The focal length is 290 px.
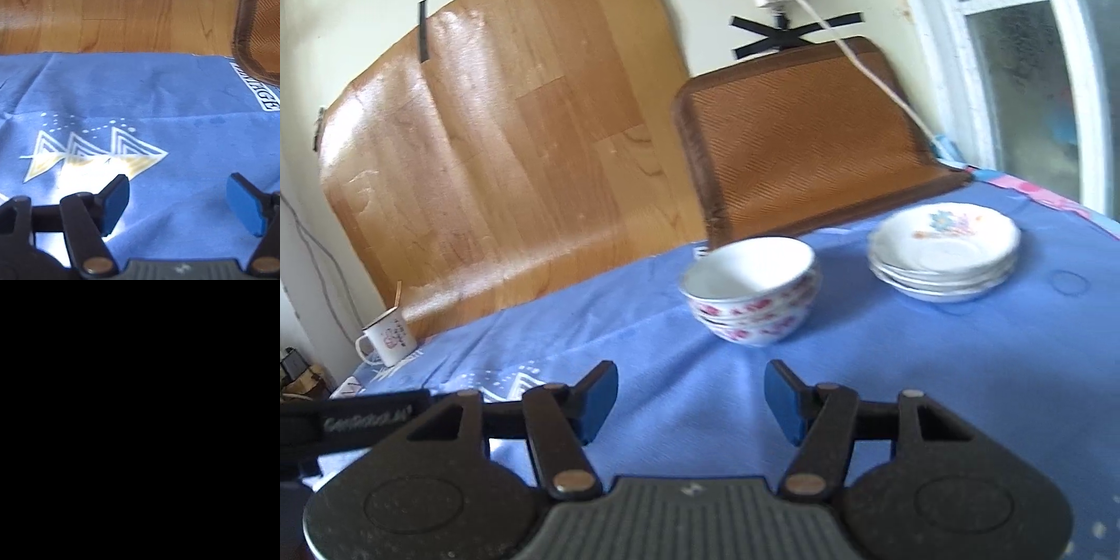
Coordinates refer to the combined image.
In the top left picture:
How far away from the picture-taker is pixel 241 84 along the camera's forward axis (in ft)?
1.325

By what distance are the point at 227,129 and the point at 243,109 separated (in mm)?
53

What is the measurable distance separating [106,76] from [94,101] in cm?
7.1

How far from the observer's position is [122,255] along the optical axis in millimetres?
189

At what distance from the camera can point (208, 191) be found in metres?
0.240

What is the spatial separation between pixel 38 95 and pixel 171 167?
209 mm

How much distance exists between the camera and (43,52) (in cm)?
50.9

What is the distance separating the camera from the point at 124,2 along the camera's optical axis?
0.512m

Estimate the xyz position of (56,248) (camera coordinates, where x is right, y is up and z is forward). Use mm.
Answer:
(-63, -79, 192)

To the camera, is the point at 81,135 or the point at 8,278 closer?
the point at 8,278

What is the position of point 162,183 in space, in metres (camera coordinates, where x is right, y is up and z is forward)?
(0.019, -0.038, 0.249)

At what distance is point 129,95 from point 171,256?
230mm

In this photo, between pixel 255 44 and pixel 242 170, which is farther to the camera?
pixel 255 44

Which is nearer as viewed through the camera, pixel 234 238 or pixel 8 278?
pixel 8 278

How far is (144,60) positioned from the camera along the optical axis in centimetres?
46.9

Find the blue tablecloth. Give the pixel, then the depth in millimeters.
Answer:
(137, 99), 363 millimeters

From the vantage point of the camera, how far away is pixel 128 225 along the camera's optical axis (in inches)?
8.33

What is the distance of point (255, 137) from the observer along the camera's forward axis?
29.3 centimetres
